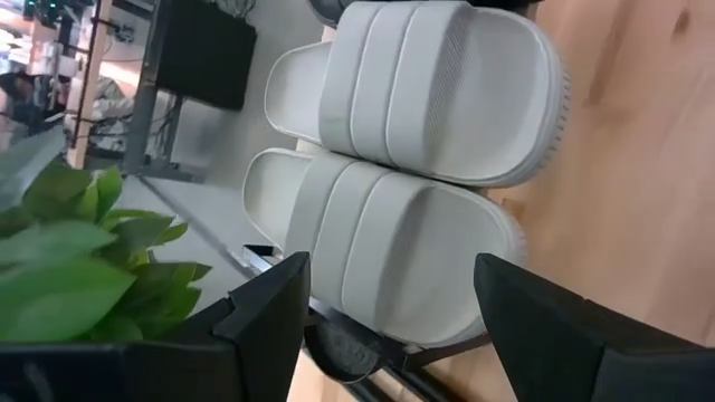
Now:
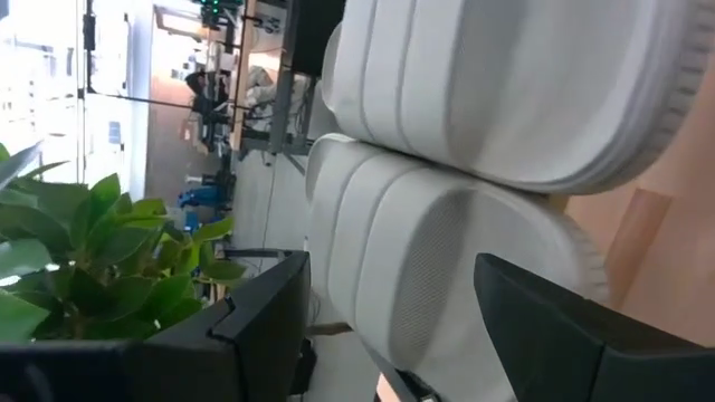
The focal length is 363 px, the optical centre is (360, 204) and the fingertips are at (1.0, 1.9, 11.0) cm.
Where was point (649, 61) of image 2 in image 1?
[548, 106]
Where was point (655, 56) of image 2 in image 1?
[550, 104]
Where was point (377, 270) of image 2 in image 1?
[364, 253]
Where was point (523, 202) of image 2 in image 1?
[473, 194]
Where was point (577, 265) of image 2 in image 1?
[515, 242]
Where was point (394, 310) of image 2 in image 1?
[381, 284]
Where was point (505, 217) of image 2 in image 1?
[461, 206]
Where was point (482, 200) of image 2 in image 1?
[439, 194]
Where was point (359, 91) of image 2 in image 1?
[346, 111]
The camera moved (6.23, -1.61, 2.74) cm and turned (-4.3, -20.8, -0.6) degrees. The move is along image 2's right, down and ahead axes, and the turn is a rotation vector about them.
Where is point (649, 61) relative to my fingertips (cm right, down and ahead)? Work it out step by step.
Same point in image 1: (548, 106)
Lens distortion: small
With the camera's turn undone = (548, 106) rotated by (4.3, 20.8, 0.6) degrees = (778, 40)
Parallax in x = 778 − 649 = 129 px
Pixels from centre = 778 − 360 = 418 px
Depth = (focal length × move right − pixels from centre × move ahead) / parallax = (363 × 6.23 − 418 × 2.74) / 129 = (2261.49 − 1145.32) / 129 = 1116.17 / 129 = 8.7 cm
Right of the camera = (x − centre x) × depth / focal length = (649 − 360) × 8.7 / 363 = 6.9 cm
Down from the camera = (y − centre y) × depth / focal length = (61 − 204) × 8.7 / 363 = -3.4 cm
Offset = (right, down, depth) − fingertips = (6.9, -3.4, 8.7) − (1.0, 1.9, 11.0) = (5.9, -5.3, -2.3) cm
Would the fingertips close on that exact spot? no
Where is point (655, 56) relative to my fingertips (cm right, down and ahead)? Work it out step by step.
Same point in image 1: (550, 104)
Lens distortion: small
With the camera's turn undone = (550, 104) rotated by (4.3, 20.8, 0.6) degrees = (782, 37)
Parallax in x = 782 − 655 = 127 px
Pixels from centre = 782 − 360 = 422 px
Depth = (focal length × move right − pixels from centre × move ahead) / parallax = (363 × 6.23 − 422 × 2.74) / 127 = (2261.49 − 1156.28) / 127 = 1105.21 / 127 = 8.7 cm
Right of the camera = (x − centre x) × depth / focal length = (655 − 360) × 8.7 / 363 = 7.1 cm
Down from the camera = (y − centre y) × depth / focal length = (56 − 204) × 8.7 / 363 = -3.5 cm
Offset = (right, down, depth) − fingertips = (7.1, -3.5, 8.7) − (1.0, 1.9, 11.0) = (6.1, -5.4, -2.3) cm
Would the fingertips close on that exact spot? no
